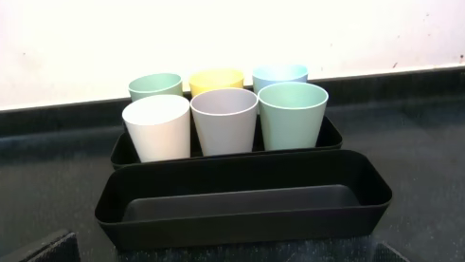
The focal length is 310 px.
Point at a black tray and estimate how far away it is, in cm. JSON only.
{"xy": [316, 193], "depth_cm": 33.8}
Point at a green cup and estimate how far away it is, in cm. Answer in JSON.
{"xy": [292, 101], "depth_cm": 38.5}
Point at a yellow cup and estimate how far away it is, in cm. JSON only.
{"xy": [224, 75], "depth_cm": 44.4}
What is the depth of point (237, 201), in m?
0.34
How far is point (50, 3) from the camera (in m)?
0.47
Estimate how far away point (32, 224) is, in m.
0.34
